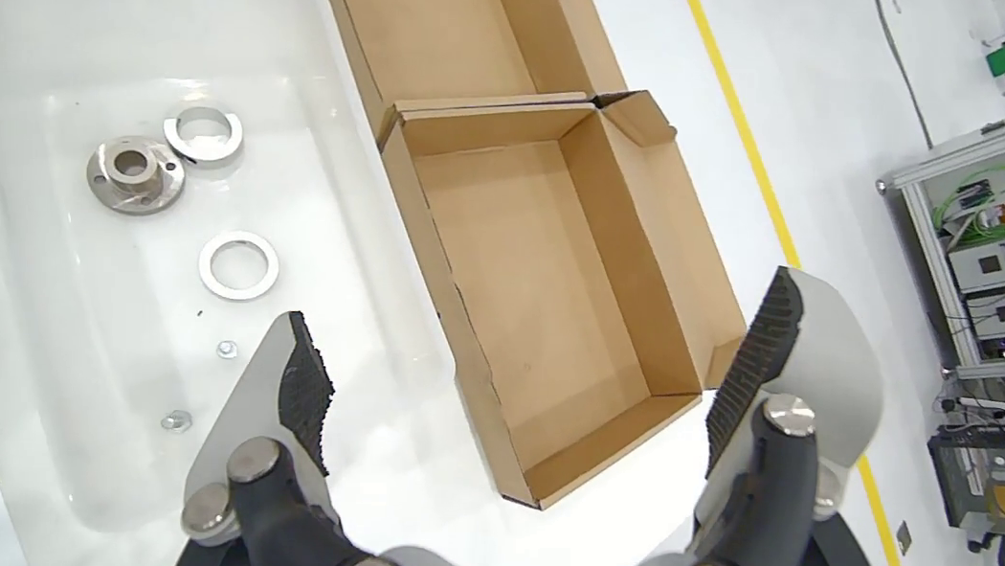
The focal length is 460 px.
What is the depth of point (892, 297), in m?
2.412
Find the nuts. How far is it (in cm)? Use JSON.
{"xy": [228, 345], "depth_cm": 32.2}
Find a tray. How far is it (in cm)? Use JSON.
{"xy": [46, 371], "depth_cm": 27.0}
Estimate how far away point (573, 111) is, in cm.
46.2
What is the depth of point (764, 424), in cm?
7.9
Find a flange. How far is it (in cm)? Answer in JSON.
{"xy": [137, 178], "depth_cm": 29.6}
